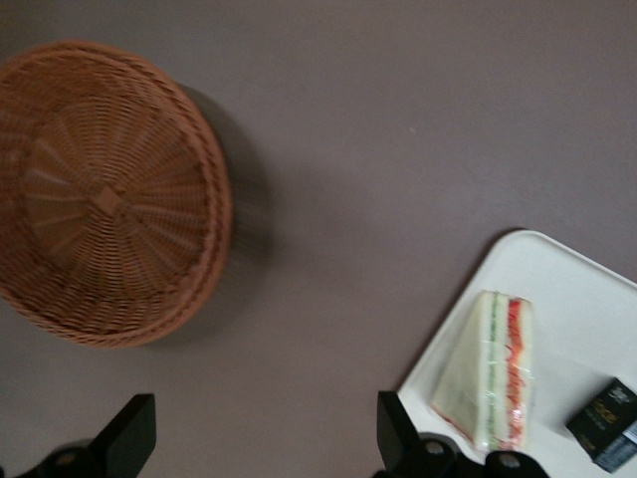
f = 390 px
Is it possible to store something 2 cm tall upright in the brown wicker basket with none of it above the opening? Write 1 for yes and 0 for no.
1
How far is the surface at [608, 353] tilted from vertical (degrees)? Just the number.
90
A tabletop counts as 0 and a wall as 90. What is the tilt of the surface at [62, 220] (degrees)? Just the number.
0
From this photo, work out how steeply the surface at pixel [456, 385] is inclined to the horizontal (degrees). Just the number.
69
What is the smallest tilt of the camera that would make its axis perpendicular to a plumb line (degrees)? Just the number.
78
